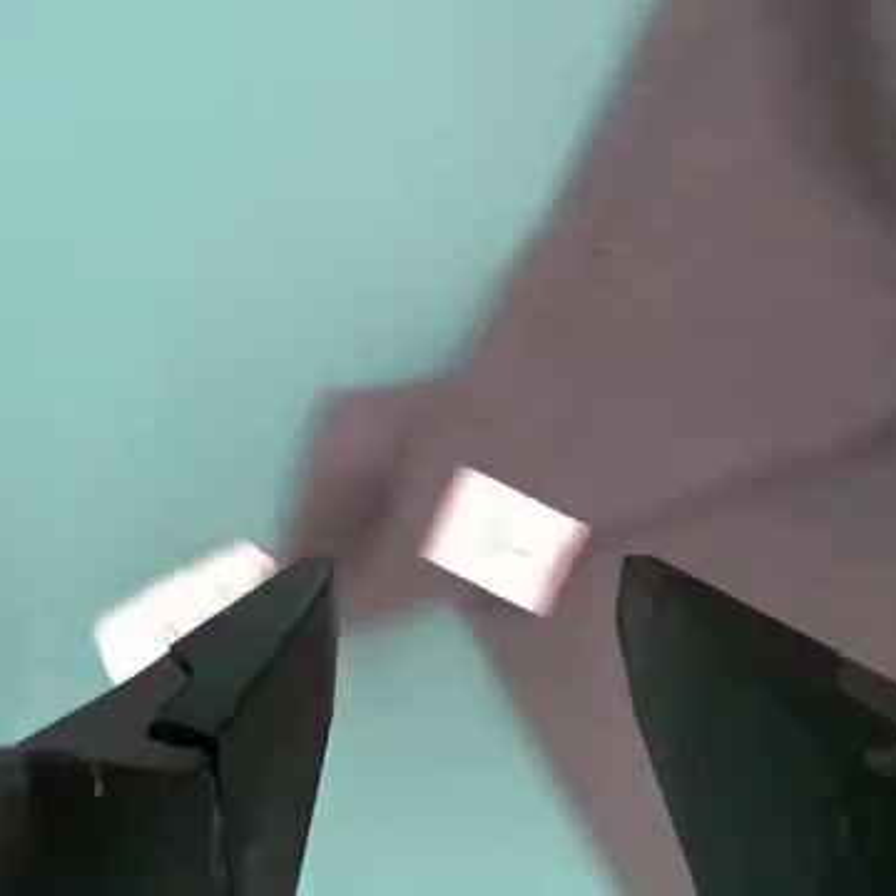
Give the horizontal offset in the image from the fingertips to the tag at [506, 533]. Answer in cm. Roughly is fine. Right by 2 cm
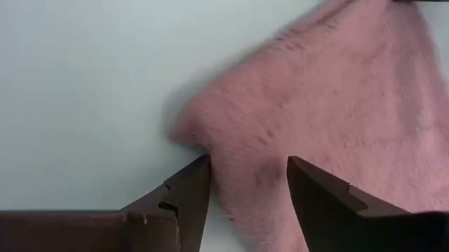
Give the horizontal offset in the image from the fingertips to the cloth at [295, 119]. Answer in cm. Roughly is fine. Right by 3 cm
